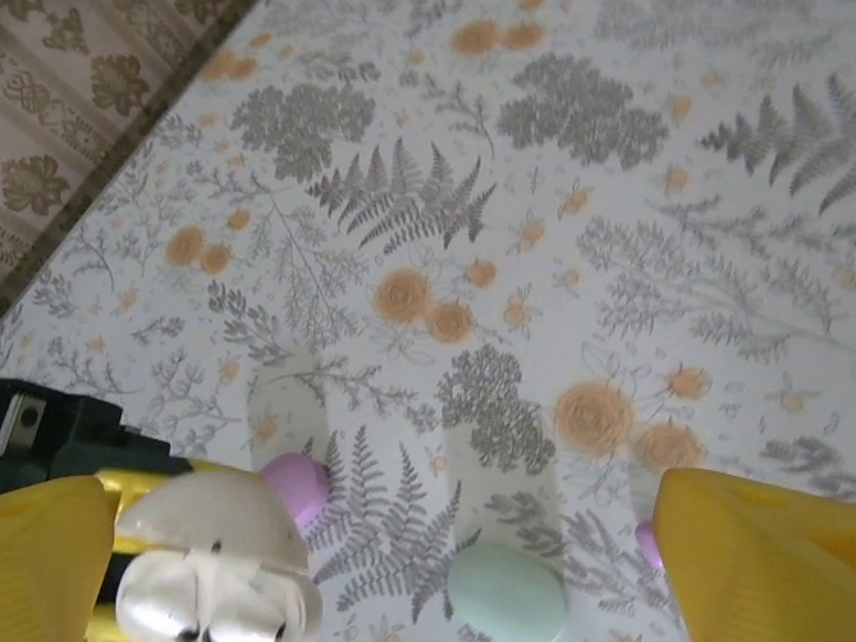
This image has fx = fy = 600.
The side of the gripper that the lilac case at (x=296, y=485) is on is the left.
The side of the gripper that the mint case at (x=506, y=592) is on is the right.
The depth of the mint case at (x=506, y=592) is 11.4 inches.
